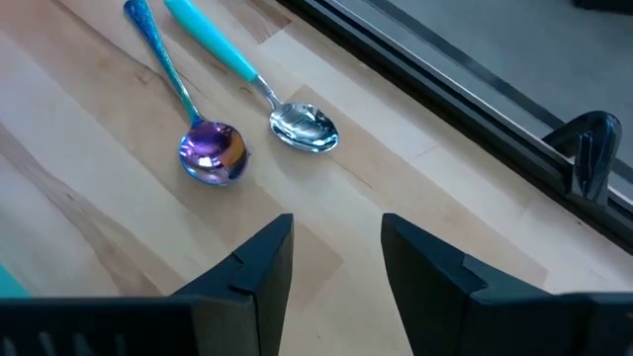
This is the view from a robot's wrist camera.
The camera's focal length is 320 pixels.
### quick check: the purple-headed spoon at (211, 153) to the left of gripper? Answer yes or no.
yes

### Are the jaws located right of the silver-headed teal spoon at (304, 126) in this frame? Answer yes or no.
yes

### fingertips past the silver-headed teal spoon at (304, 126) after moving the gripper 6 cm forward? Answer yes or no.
no

